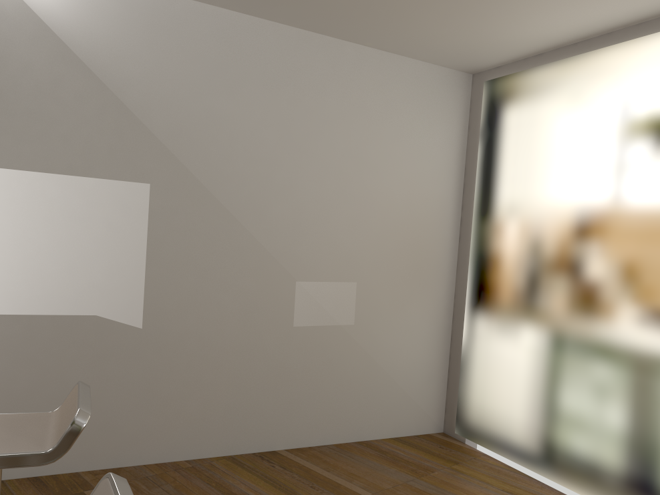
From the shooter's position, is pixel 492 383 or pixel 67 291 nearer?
pixel 67 291

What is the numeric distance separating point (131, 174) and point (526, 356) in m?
2.70

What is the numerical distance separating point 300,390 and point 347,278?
0.82 meters

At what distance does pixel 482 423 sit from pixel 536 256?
49.4 inches

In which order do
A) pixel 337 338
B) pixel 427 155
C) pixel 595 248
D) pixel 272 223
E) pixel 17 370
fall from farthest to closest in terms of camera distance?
1. pixel 427 155
2. pixel 337 338
3. pixel 272 223
4. pixel 595 248
5. pixel 17 370

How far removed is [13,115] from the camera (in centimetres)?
309

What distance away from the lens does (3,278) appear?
122 inches

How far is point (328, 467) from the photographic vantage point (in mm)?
3664

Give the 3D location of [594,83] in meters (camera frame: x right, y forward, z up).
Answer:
(1.58, 3.52, 0.98)

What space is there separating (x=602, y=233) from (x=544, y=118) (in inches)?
35.1

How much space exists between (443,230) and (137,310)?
2.27 m

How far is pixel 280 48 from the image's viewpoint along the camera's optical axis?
12.4 ft

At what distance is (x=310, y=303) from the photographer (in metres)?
3.96

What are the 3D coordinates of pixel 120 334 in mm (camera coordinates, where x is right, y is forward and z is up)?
(-1199, 3395, -497)

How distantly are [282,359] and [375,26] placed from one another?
86.5 inches

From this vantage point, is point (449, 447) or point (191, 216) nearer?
point (191, 216)

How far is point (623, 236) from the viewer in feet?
10.8

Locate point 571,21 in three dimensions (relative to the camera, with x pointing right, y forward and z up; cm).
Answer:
(137, 337, 128)

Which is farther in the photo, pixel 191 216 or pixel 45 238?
pixel 191 216

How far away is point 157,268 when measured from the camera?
3.48 m

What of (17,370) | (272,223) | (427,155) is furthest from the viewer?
(427,155)

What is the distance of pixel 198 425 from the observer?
3.64 m

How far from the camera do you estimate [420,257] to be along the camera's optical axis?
4.37m
